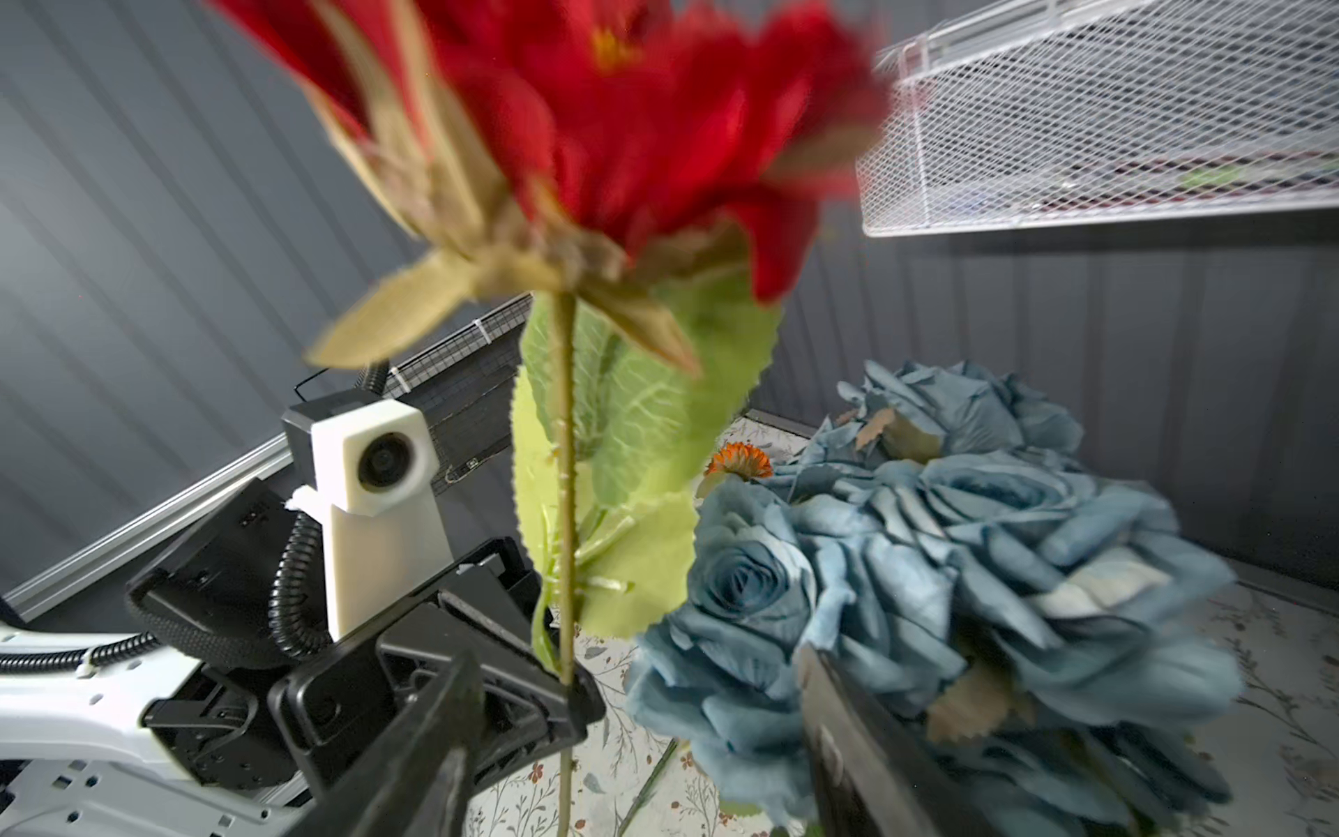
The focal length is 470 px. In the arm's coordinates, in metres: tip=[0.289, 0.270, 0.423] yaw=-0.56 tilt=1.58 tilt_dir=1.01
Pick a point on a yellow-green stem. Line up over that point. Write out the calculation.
Yellow-green stem: at (565, 640)
Spot straight below the gripper: (639, 675)
Offset right in the image ~ -0.027 m
Offset up in the image ~ 0.027 m
Image right, in the arm's axes = (cos(yaw), sin(yaw)) = (cos(-0.56), sin(-0.56)) = (0.847, -0.531)
Image up, in the arm's axes = (-sin(yaw), cos(yaw)) = (0.531, 0.847)
Move = offset right * image right + offset up * image up = -0.027 * (0.847, -0.531) + 0.027 * (0.531, 0.847) = (-0.009, 0.037) m
Goal = tip + move = (0.289, 0.270) + (-0.009, 0.037) = (0.280, 0.307) m
Length of the move = sqrt((-0.009)**2 + 0.037**2) = 0.038 m
Lined up before the move (within 0.02 m)? 0.038 >= 0.02, so no
